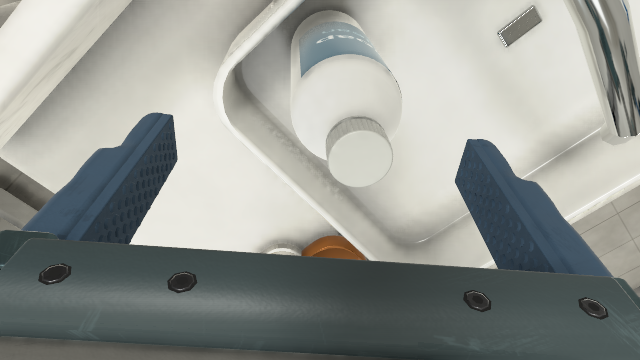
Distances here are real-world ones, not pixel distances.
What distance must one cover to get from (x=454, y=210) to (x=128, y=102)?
15.23 inches

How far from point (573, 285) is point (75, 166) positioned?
496 millimetres

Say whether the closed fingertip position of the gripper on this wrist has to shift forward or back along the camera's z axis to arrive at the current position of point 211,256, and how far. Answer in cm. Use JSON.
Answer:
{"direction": "back", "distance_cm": 8.8}

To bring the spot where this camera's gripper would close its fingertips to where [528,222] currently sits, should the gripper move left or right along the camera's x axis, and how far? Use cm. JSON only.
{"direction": "right", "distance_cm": 5.8}

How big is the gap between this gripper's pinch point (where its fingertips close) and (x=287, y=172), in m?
0.220

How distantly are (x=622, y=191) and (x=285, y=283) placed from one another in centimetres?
59.0

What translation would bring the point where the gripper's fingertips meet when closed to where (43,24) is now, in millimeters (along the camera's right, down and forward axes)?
(-167, -82, 89)

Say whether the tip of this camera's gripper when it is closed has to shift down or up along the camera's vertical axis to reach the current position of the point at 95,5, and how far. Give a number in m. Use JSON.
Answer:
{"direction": "up", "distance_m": 0.096}

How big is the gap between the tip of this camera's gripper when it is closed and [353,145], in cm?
4.9

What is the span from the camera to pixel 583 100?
445mm

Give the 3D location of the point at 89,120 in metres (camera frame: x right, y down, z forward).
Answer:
(-0.238, -0.061, 0.432)

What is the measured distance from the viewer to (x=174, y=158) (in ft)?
0.521

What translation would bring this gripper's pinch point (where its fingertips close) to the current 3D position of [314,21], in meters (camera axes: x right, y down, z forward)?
(-0.005, -0.121, 0.188)

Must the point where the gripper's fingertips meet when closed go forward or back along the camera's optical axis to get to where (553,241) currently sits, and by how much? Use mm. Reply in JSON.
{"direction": "back", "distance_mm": 55}

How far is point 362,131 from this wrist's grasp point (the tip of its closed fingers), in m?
0.049

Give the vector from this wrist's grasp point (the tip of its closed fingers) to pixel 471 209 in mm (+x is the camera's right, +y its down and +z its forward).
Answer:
(54, 23, -13)

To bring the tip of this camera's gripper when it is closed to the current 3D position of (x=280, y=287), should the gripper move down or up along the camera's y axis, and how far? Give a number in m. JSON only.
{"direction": "down", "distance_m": 0.030}

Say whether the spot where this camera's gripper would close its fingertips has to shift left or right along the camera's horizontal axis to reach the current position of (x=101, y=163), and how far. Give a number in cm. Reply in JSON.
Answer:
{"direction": "left", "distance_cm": 6.3}

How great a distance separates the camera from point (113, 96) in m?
0.420

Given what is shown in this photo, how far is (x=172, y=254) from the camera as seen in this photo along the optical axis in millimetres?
75
